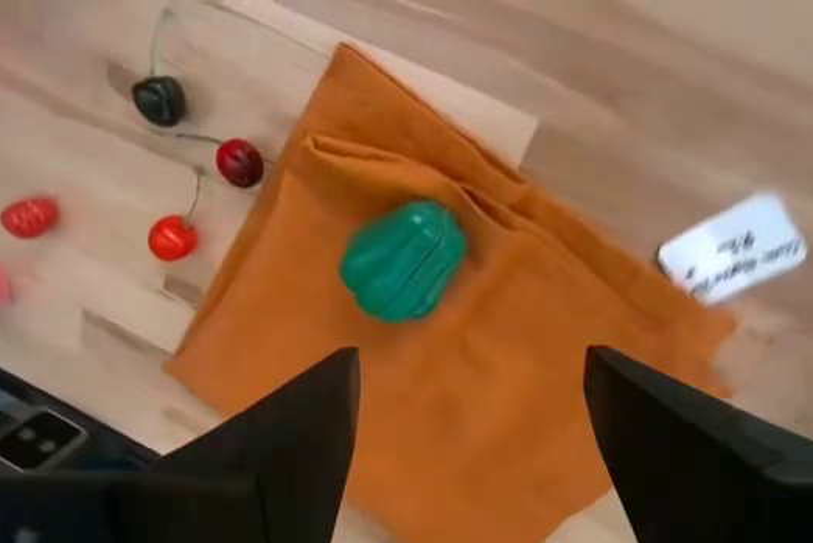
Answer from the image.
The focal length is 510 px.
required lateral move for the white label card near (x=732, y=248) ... right
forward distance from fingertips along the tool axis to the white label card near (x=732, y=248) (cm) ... 11
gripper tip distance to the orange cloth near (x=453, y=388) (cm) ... 17
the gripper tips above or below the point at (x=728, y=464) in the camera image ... above
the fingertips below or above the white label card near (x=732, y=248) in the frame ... below
